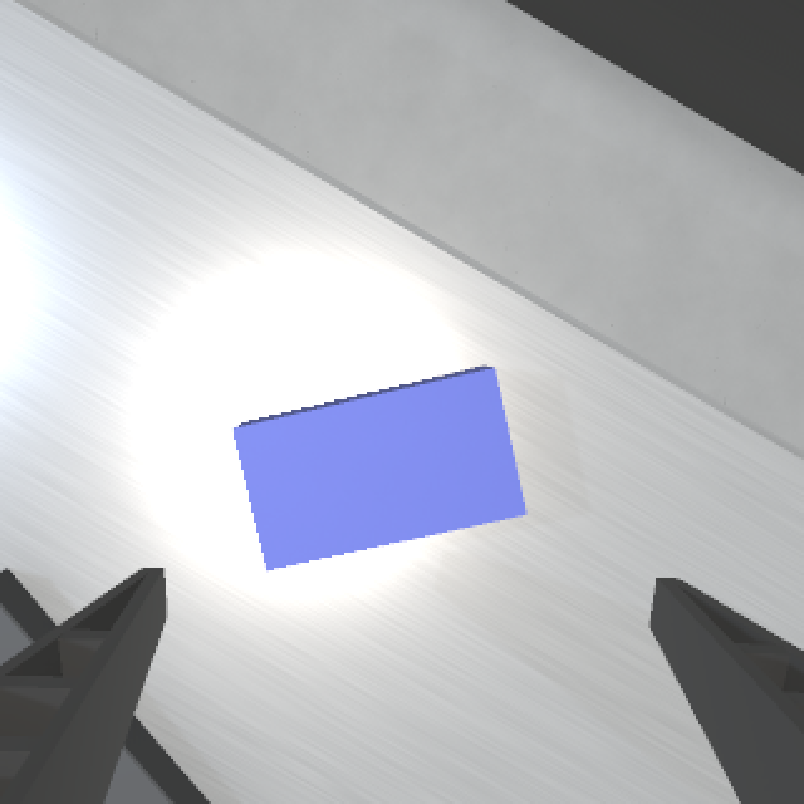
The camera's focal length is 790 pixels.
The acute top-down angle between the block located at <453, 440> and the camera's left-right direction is 13 degrees.
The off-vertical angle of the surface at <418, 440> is 90 degrees.
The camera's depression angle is 86 degrees.
